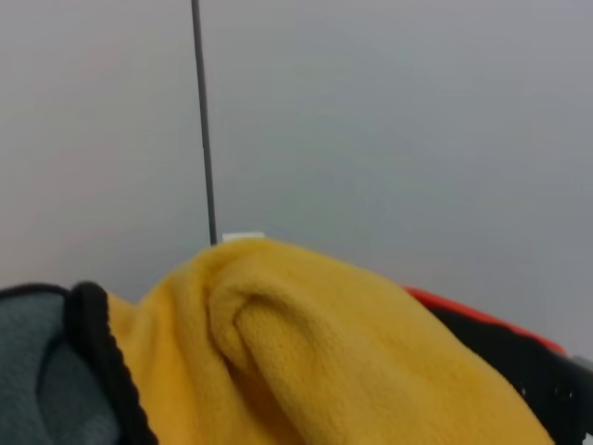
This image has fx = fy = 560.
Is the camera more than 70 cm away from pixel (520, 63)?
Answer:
no
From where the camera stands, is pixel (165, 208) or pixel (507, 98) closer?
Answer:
pixel (165, 208)
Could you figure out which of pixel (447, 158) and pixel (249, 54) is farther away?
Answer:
pixel (447, 158)
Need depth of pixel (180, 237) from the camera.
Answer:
32.9 cm
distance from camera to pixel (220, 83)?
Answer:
30.0 cm
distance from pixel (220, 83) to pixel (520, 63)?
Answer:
19.7 cm
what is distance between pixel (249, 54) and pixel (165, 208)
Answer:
9.6 cm
